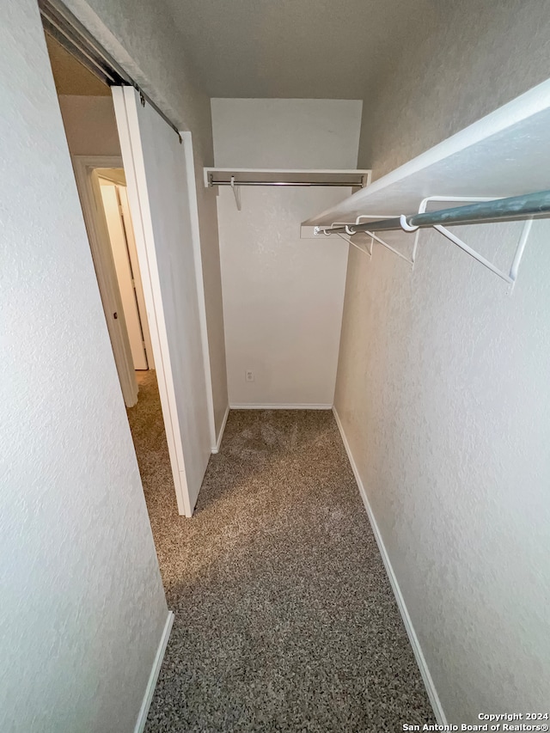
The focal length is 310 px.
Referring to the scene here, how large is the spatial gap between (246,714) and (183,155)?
242cm

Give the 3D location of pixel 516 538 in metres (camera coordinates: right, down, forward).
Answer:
(0.59, 0.42, 0.76)

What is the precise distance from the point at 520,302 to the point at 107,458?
1.13 m

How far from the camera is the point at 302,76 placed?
5.75ft

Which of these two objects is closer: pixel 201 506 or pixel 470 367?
pixel 470 367

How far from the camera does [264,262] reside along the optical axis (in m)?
2.50

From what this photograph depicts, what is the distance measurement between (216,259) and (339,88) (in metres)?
1.30

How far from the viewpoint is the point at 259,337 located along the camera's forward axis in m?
2.75

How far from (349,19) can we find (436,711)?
2666 mm

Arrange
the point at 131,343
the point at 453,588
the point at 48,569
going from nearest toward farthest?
1. the point at 48,569
2. the point at 453,588
3. the point at 131,343

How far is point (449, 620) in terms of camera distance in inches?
40.9

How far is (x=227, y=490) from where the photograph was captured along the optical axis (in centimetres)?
207

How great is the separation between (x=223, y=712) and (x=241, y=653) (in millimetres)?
178

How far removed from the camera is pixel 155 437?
8.41ft

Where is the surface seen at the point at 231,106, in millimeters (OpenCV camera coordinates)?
(-291, -1743, 2076)

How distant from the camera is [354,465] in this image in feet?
7.28

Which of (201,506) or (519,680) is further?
(201,506)

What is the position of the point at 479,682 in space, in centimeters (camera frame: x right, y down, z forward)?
(59, 91, 89)

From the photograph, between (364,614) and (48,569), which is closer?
(48,569)

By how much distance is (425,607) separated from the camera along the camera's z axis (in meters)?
1.20

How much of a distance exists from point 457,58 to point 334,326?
1.83 m

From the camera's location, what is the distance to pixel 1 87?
0.51 metres

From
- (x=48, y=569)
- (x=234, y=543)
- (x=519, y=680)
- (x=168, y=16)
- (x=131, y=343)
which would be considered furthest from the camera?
(x=131, y=343)
